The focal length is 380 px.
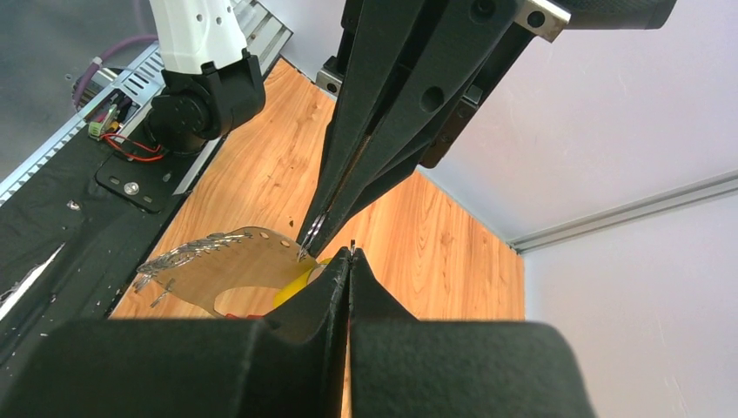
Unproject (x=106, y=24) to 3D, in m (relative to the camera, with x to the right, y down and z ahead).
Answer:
(-0.306, -0.215, 0.438)

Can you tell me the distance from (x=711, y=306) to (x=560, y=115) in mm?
394

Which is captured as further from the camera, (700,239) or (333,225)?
(700,239)

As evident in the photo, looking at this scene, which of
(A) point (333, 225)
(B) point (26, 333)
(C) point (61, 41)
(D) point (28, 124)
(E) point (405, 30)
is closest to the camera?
(E) point (405, 30)

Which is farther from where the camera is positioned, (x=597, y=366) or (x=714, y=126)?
(x=597, y=366)

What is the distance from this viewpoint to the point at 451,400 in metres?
0.029

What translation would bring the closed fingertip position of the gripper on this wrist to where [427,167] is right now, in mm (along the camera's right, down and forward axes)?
(40, -41, 59)

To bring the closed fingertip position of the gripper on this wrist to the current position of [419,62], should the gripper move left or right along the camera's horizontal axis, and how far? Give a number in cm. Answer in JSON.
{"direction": "right", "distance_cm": 2.5}

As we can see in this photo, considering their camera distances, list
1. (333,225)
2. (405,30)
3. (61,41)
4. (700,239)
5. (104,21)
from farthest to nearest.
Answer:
(700,239) → (104,21) → (61,41) → (333,225) → (405,30)

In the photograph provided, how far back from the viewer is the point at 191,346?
0.032 meters

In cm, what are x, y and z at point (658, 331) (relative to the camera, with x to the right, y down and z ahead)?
(50.6, 21.5, 64.1)

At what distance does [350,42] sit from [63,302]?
1.119 feet

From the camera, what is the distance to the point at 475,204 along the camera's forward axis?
2.876 ft

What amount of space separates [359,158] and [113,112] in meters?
0.383

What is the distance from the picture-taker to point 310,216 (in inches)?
6.05

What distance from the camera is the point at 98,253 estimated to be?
0.355 m

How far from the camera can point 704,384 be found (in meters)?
0.562

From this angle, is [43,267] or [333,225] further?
[43,267]

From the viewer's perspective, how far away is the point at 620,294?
716mm

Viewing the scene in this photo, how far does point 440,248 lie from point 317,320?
65.0 cm

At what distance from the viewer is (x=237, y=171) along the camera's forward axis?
0.487 metres

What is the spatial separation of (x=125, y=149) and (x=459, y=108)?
0.377 metres

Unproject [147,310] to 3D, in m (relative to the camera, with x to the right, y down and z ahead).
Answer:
(-0.216, 0.102, 0.367)

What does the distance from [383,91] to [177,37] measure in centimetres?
25.9

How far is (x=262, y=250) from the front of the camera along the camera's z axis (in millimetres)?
173

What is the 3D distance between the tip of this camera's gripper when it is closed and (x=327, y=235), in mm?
14

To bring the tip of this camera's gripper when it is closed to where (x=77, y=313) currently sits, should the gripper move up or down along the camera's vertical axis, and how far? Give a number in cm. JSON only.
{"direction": "down", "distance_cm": 7.6}
